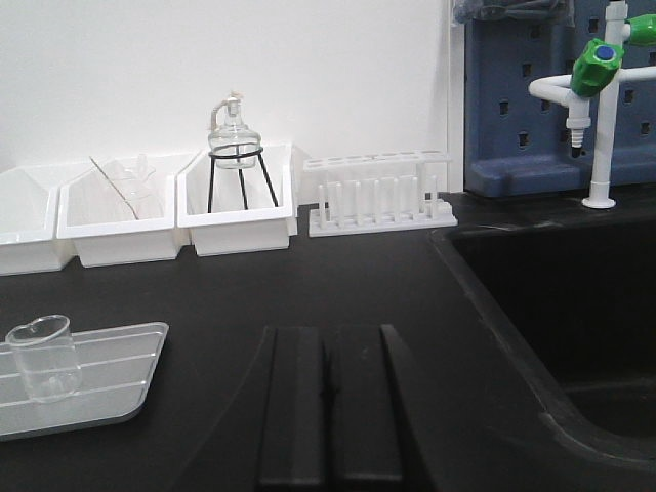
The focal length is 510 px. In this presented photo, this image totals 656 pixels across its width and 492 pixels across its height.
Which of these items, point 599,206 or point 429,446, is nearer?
point 429,446

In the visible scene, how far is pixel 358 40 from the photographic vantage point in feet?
2.653

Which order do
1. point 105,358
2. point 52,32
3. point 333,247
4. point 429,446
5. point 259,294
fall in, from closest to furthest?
point 429,446
point 105,358
point 259,294
point 333,247
point 52,32

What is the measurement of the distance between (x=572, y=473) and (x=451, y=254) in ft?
1.149

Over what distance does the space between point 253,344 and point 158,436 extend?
12.7cm

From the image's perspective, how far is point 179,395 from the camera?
1.363 feet

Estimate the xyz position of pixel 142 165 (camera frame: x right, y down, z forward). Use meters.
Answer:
(-0.305, -0.110, 0.837)

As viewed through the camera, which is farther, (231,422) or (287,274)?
(287,274)

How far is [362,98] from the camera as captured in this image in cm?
84.2

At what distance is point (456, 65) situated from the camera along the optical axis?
2.677 feet

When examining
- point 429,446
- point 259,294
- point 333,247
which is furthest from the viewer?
point 333,247

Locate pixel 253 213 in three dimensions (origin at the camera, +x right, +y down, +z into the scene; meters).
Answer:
(-0.098, -0.024, 0.667)

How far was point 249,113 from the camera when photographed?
0.844 meters

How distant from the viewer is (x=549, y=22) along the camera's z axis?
74.9 cm

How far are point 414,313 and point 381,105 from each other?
0.446 metres

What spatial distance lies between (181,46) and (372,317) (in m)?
0.553

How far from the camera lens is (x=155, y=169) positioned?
33.16 inches

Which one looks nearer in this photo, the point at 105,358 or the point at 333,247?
the point at 105,358

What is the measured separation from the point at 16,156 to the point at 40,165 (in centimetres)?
4.0

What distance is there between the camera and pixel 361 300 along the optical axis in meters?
0.545

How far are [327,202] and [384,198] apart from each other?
3.75 inches

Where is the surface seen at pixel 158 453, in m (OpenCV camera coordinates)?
(-0.118, 0.156, 0.357)

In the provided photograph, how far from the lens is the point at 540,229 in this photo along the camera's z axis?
698mm
